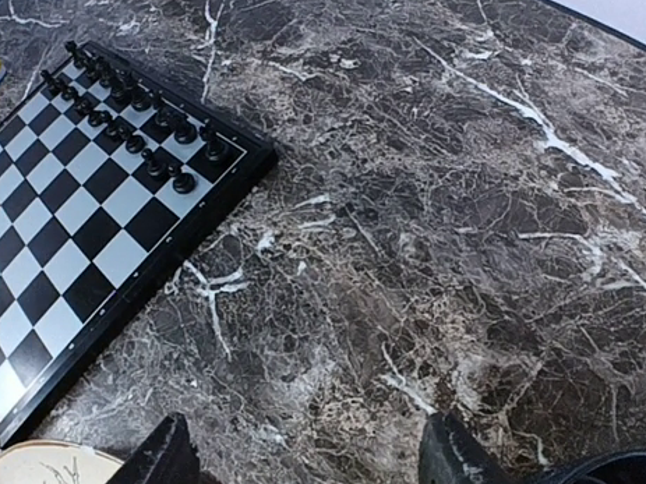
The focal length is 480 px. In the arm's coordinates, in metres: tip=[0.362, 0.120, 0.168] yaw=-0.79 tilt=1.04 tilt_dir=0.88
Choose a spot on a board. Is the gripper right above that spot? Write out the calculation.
Board: at (57, 228)
Going straight down, the gripper lands at: (361, 458)
Gap right in the picture ~ -0.216 m
Gap up in the picture ~ 0.150 m
Picture right, in the arm's axes = (cos(yaw), sin(yaw)) = (cos(-0.79), sin(-0.79)) = (0.704, -0.710)
Picture up, in the arm's axes = (-sin(yaw), cos(yaw)) = (0.710, 0.704)
Move = gap right * picture right + gap up * picture up = -0.216 * (0.704, -0.710) + 0.150 * (0.710, 0.704) = (-0.046, 0.259) m
Goal = tip + move = (0.362, 0.120) + (-0.046, 0.259) = (0.316, 0.379) m
Length of the move = sqrt((-0.046)**2 + 0.259**2) = 0.263 m
Lined up (within 0.02 m)? 0.263 >= 0.02, so no
